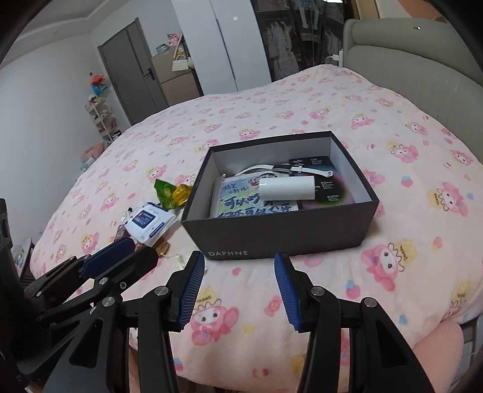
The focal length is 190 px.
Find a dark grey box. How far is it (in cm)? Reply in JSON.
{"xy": [280, 232], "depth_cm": 26.7}
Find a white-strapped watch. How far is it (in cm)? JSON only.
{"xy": [289, 167], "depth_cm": 39.8}
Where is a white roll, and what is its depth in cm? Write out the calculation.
Position in the image: (286, 189)
Opposite edges: (286, 176), (287, 200)
Size in pixels = √((287 − 286)² + (200 − 176)²) = 24 px
Real size ≈ 4.5 cm
Distance from the camera = focal length × real size ÷ size in pixels = 190 × 4.5 ÷ 24 = 35.6 cm
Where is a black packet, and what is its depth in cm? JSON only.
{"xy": [329, 187], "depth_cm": 34.1}
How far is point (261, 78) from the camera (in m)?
1.642
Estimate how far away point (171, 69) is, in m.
1.626
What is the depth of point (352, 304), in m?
0.065
